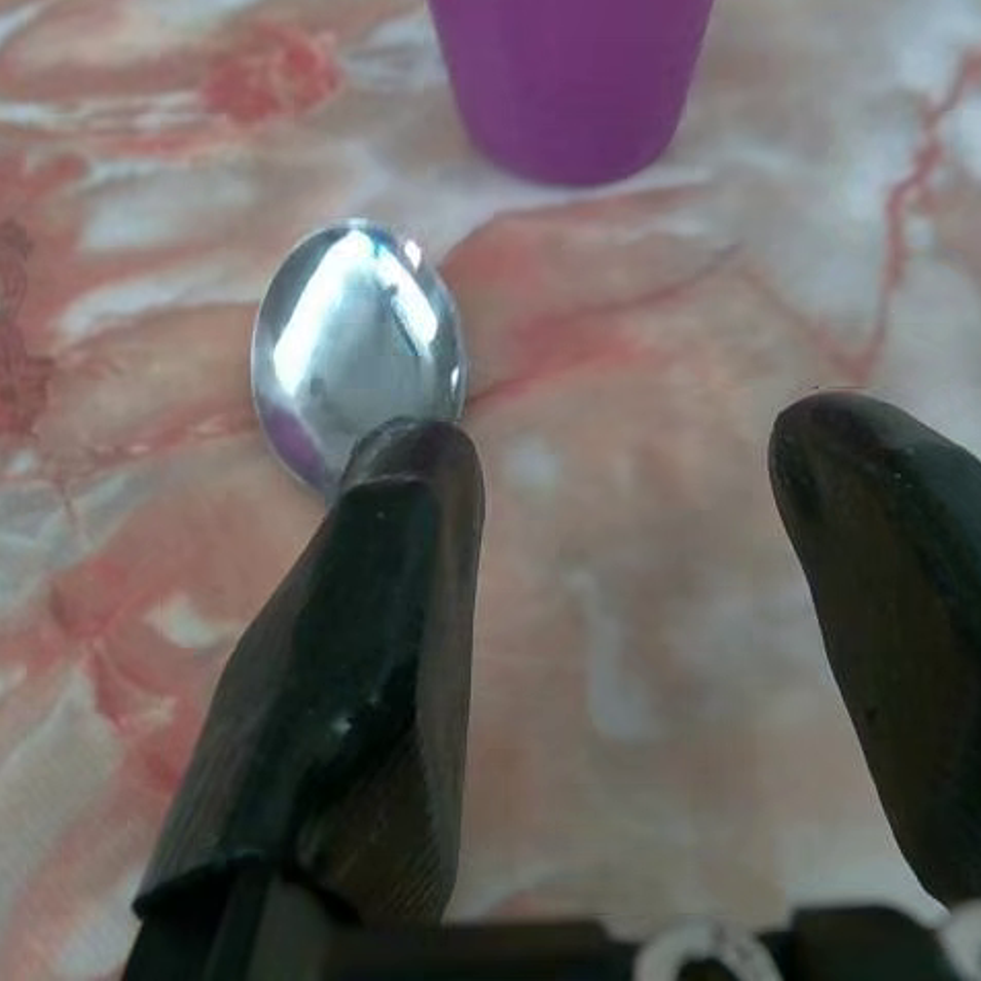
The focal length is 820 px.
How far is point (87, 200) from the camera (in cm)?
21.1
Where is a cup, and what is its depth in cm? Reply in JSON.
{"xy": [568, 79], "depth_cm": 16.2}
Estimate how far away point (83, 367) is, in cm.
18.3
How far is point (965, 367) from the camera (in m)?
0.17
